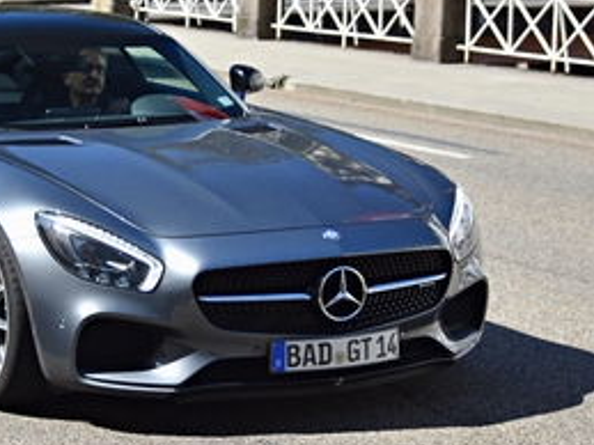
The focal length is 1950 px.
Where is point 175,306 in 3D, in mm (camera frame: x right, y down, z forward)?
(-426, 294, 6819)

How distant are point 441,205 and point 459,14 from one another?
17.3m

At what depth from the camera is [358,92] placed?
2105cm

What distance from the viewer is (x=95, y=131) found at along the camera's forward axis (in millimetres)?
8052

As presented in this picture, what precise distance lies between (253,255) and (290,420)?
0.76 meters

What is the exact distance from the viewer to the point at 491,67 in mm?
23938

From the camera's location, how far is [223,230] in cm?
698

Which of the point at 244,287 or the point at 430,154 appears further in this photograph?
the point at 430,154

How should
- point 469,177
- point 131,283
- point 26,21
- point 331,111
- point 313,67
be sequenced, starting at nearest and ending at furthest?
point 131,283 < point 26,21 < point 469,177 < point 331,111 < point 313,67

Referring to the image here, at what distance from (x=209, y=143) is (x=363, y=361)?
1.33 metres

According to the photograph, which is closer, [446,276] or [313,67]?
[446,276]

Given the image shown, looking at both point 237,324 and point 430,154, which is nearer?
point 237,324

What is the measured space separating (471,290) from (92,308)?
62.7 inches

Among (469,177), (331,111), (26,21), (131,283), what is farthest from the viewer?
(331,111)

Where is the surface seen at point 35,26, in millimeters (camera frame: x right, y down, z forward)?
(-1167, -875, 8622)

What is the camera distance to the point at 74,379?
6.99 meters

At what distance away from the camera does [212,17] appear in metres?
29.3

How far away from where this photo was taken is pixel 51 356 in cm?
699

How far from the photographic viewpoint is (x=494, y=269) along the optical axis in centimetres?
1067

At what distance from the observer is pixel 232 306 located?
6.90 metres

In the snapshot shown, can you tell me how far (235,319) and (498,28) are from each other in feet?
58.4

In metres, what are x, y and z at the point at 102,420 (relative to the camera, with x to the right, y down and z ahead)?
(-0.73, 0.74, 7.24)

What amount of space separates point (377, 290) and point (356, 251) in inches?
7.6
